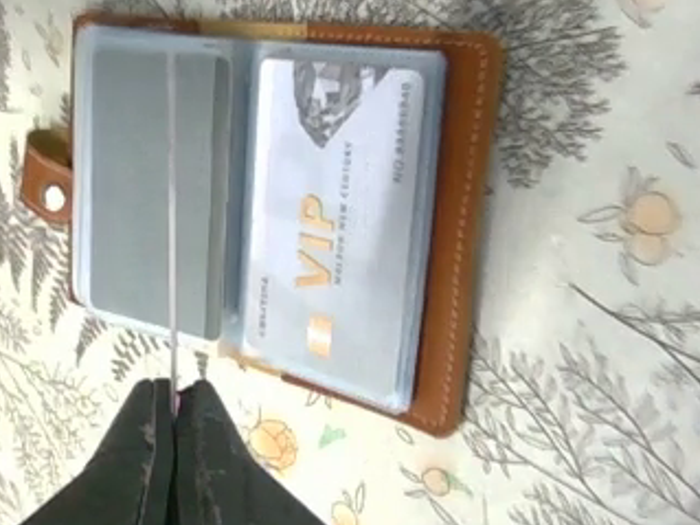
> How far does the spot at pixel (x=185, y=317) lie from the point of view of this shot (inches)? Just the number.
11.5
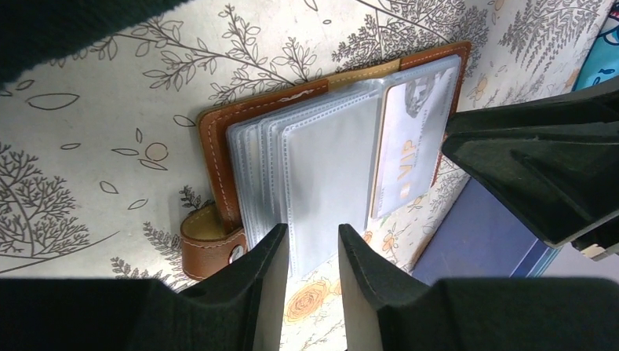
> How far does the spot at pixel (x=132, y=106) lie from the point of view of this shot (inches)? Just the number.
4.2
